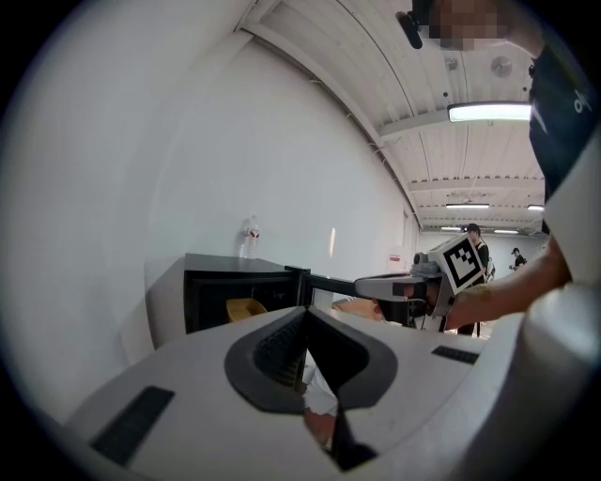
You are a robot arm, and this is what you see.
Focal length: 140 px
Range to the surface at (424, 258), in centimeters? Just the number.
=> 20.1
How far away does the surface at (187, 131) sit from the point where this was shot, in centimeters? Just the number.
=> 46.7
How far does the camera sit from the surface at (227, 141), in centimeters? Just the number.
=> 61.2
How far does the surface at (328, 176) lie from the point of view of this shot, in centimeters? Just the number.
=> 114.3
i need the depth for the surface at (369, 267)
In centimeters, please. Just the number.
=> 174.8
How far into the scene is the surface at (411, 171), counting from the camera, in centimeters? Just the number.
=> 234.8
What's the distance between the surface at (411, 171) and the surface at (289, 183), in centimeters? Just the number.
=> 295.9
